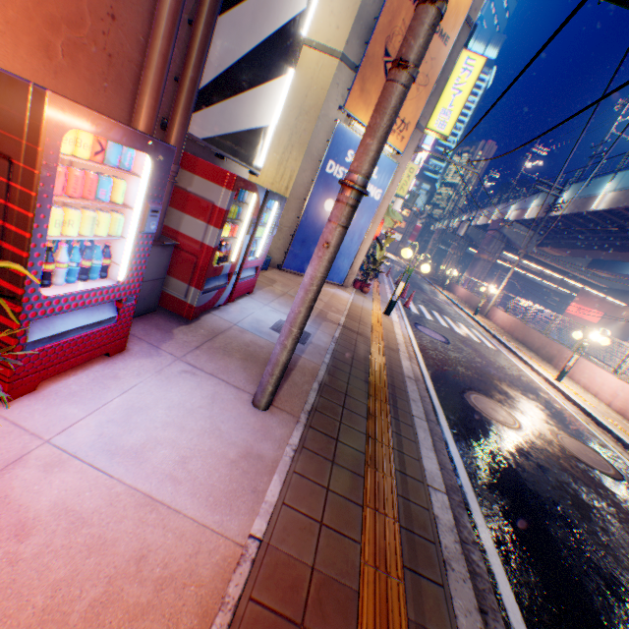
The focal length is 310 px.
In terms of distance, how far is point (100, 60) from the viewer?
105 inches

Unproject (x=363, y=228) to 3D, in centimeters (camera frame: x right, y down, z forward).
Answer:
(165, -291, 1064)

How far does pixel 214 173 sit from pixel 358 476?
3793 mm

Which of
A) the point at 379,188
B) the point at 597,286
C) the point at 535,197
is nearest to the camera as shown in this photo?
the point at 379,188

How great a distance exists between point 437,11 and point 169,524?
13.0 ft

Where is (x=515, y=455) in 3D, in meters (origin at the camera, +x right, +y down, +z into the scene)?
(3.38, 2.37, 5.28)

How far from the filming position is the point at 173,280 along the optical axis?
434cm

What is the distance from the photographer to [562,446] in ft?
21.5

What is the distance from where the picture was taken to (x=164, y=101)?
3479 mm

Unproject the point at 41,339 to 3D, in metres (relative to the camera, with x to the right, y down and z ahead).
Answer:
(-1.97, 0.18, 2.27)

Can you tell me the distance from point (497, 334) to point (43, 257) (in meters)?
19.7

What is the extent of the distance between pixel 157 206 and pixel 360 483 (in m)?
3.10

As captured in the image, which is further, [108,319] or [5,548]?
[108,319]

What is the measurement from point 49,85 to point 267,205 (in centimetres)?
353

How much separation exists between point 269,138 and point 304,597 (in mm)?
6382

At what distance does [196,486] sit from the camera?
89.4 inches

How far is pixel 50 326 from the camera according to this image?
2.33 meters

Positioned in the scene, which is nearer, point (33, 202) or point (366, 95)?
point (33, 202)

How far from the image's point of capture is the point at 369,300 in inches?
449

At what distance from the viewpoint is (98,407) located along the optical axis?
254cm

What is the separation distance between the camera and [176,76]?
347cm

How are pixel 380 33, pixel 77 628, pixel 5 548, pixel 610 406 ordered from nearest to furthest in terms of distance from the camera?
pixel 77 628 → pixel 5 548 → pixel 380 33 → pixel 610 406
